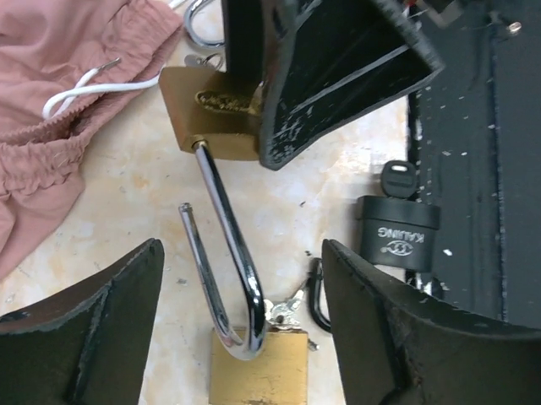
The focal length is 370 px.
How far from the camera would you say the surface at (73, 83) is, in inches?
10.6 inches
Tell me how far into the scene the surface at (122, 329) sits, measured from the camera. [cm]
9.4 centimetres
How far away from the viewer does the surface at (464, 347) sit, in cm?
5.6 centimetres
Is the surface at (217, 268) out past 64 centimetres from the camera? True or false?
False
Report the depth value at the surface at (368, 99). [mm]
146 millimetres
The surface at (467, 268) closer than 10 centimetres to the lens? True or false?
False
